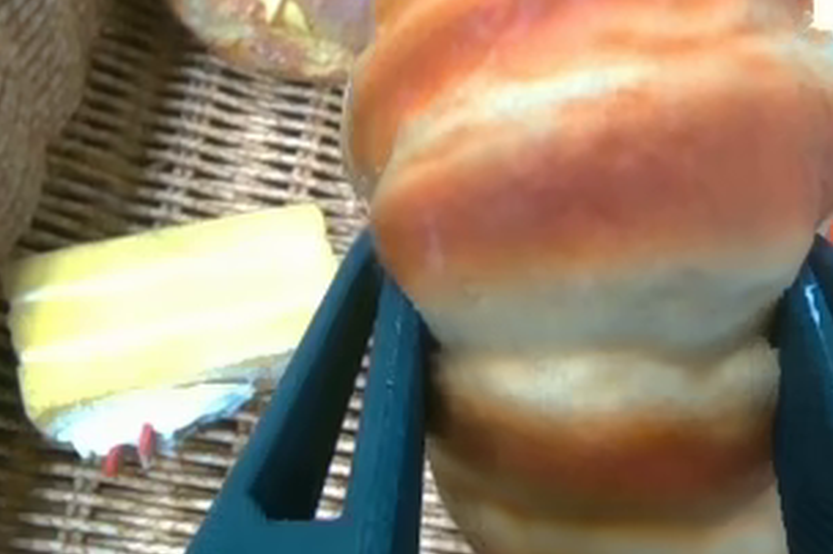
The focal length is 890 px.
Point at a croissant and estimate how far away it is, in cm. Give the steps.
Location: (595, 303)
Endpoints: (372, 226), (784, 289)
Size in the image = √((784 - 372)² + (289 - 226)²) = 417 px
Real size ≈ 4.5 cm
Depth = focal length × real size / size in the image = 890 × 4.5 / 417 = 9.6 cm
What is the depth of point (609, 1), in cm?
9.1
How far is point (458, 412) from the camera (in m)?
0.102
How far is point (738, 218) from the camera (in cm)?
9.0
